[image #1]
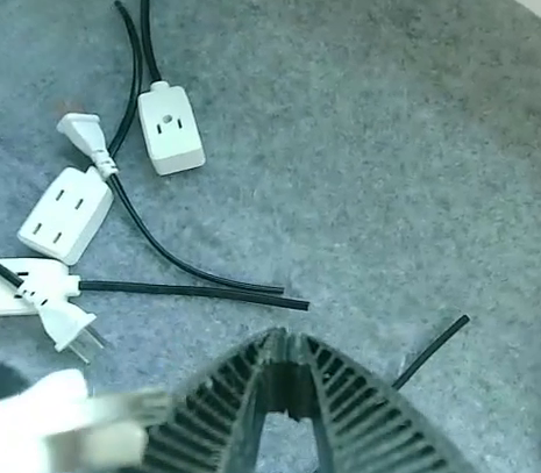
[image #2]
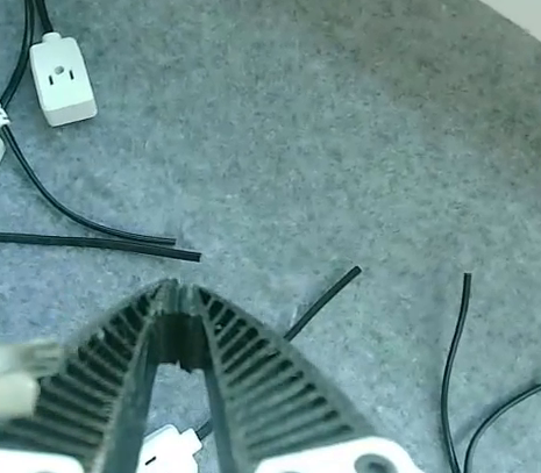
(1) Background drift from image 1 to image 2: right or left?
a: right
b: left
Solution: b
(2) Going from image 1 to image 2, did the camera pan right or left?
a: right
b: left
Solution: a
